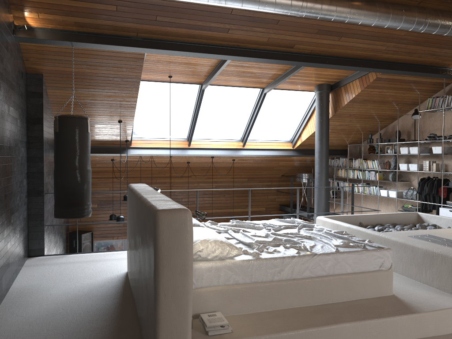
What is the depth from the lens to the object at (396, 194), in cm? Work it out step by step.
Edge pixels: (388, 193), (402, 194)
Real size parallel to the image plane ~ 30.1 cm
Apparent size = sqrt((402 - 388)**2 + (194 - 193)**2) = 14 px
Focal length ~ 390 px
Depth = focal length * real size / apparent size = 390 * 30.1 / 14 = 838.5 cm
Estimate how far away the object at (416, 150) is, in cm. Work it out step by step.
Edge pixels: (409, 149), (429, 149)
Real size parallel to the image plane ~ 38.5 cm
Apparent size = 429 - 409 = 20 px
Depth = focal length * real size / apparent size = 390 * 38.5 / 20 = 750.8 cm
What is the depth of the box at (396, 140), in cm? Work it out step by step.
Edge pixels: (389, 140), (405, 140)
Real size parallel to the image plane ~ 32.3 cm
Apparent size = 405 - 389 = 16 px
Depth = focal length * real size / apparent size = 390 * 32.3 / 16 = 787.3 cm
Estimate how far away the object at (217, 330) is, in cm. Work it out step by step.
Edge pixels: (200, 321), (232, 330)
Real size parallel to the image plane ~ 24.2 cm
Apparent size = sqrt((232 - 200)**2 + (330 - 321)**2) = 33 px
Depth = focal length * real size / apparent size = 390 * 24.2 / 33 = 286.0 cm
